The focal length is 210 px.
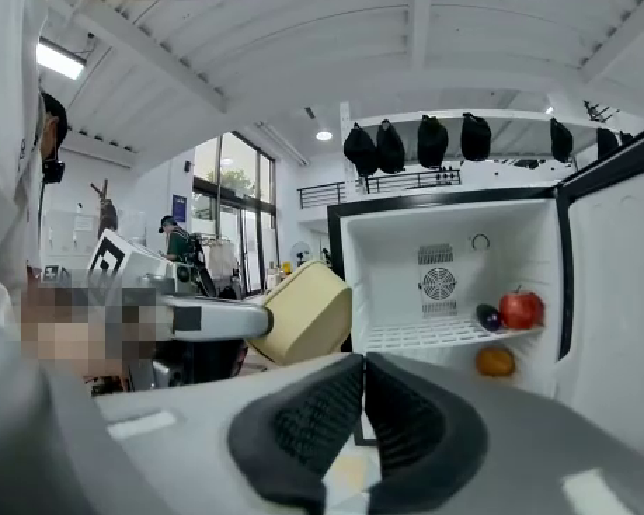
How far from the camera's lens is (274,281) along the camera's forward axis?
5168 mm

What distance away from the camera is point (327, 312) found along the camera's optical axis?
19.0 cm

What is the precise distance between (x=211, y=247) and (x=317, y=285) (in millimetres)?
4112

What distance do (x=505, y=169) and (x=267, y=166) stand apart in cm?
580.0

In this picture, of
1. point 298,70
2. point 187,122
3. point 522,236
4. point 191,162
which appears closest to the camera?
point 522,236

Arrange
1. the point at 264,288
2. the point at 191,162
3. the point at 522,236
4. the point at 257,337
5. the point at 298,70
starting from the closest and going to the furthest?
the point at 257,337 → the point at 522,236 → the point at 298,70 → the point at 191,162 → the point at 264,288

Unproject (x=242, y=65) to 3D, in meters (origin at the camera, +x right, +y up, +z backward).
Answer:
(-0.782, 1.646, -1.453)

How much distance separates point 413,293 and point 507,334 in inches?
9.29

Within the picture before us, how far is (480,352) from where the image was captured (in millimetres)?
424

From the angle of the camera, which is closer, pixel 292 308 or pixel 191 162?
pixel 292 308

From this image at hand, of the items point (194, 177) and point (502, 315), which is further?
point (194, 177)

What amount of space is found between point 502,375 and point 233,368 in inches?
22.14

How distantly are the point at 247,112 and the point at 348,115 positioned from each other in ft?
4.763

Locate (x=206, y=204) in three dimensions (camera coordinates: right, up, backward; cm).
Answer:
(-232.4, 102.9, -405.7)

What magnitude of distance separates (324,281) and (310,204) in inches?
238.18

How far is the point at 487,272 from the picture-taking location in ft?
1.404

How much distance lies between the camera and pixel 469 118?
0.738 meters

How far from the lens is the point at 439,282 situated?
465mm

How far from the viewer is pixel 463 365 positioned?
1.485ft

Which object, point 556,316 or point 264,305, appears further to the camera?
point 556,316

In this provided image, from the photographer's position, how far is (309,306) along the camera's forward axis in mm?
186

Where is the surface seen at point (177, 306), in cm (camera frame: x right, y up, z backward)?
(-11.1, -3.7, -15.1)

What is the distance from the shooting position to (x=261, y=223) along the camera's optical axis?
544.2 centimetres
